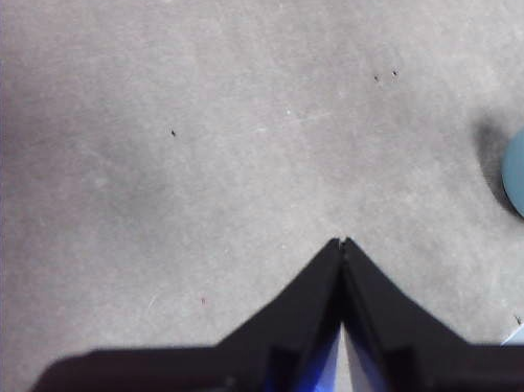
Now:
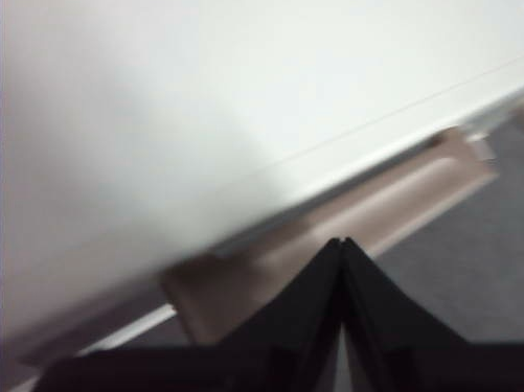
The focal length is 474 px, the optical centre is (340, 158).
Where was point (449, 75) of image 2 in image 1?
out of view
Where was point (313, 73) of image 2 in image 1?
out of view
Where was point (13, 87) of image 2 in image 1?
out of view
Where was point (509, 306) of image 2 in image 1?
[451, 76]
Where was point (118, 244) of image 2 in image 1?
out of view
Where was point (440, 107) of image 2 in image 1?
out of view
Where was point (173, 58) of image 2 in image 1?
out of view
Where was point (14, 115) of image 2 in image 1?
out of view
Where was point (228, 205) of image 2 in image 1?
out of view
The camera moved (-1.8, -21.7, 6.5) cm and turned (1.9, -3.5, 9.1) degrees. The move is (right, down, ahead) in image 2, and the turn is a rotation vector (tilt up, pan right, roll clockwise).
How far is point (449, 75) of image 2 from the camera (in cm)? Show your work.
Match in image 1: out of view, so can't triangulate
Depth ≈ 20.1 cm
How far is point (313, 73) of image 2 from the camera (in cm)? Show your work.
Match in image 1: out of view, so can't triangulate
Depth ≈ 17.3 cm
